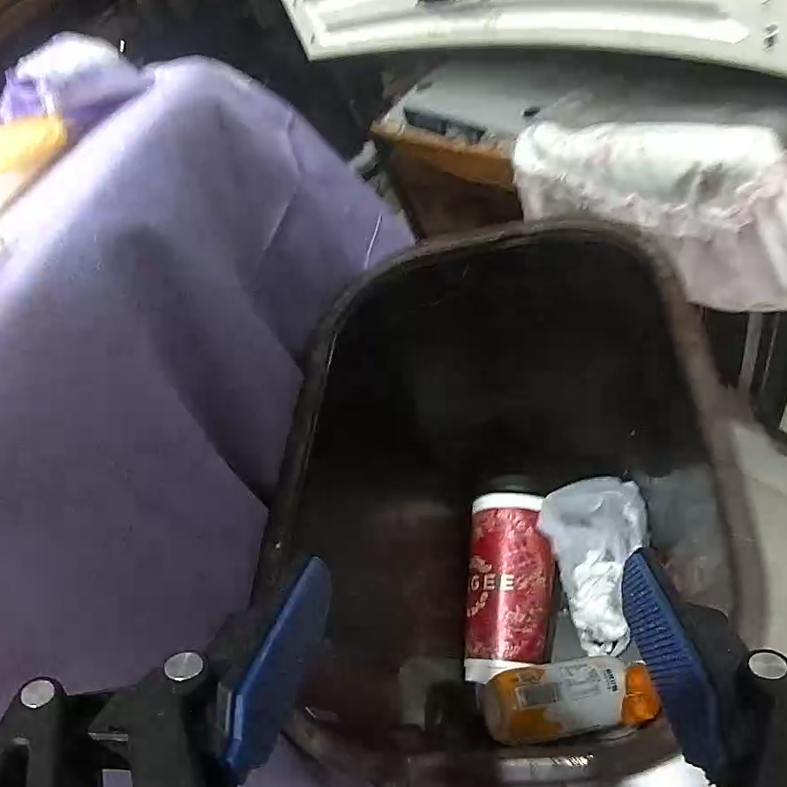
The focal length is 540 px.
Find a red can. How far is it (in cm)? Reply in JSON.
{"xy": [510, 558], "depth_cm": 44.3}
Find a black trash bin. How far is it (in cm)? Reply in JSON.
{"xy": [550, 356], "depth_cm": 40.1}
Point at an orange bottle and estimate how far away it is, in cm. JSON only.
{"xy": [564, 698], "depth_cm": 35.3}
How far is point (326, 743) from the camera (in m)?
0.17
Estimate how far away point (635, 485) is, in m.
0.43
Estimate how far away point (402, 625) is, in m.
0.36
